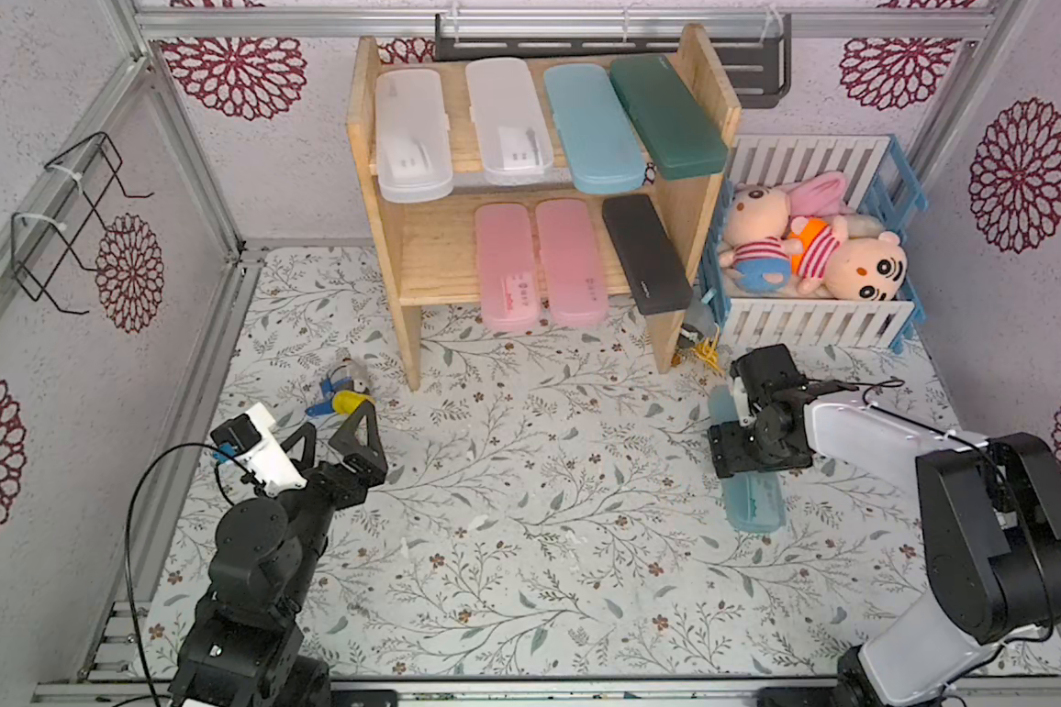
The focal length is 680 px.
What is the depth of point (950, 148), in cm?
108.9
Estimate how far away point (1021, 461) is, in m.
0.49
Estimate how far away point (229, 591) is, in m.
0.55
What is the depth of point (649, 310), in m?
0.86
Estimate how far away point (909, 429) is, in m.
0.57
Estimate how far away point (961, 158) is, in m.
1.06
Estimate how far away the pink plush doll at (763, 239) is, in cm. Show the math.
Actual size ~ 16.9 cm
Endpoints: (763, 186), (763, 292)
Apparent size = 292 - 186 = 106 px
Depth = focal length * actual size / apparent size = 680 * 16.9 / 106 = 108.4 cm
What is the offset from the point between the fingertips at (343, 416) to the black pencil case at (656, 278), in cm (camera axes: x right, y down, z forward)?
37.0, -15.8, 13.9
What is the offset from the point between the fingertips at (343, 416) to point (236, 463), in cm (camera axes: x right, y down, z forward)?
-6.4, 2.2, -12.8
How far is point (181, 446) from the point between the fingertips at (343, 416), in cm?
21.1
